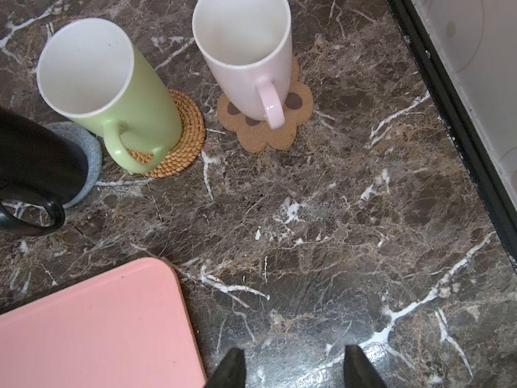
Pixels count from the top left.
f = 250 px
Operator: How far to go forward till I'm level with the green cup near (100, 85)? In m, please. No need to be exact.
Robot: Approximately 0.21m.
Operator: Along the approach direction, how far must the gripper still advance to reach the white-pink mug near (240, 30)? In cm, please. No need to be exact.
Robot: Approximately 23cm.
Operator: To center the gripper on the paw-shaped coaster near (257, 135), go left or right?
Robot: Left.
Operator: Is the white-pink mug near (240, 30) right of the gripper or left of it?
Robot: Left.
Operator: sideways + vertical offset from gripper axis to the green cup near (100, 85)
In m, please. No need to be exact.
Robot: 0.20m left, 0.09m up.
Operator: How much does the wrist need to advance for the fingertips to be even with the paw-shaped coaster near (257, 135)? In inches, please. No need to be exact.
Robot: Approximately 10in.
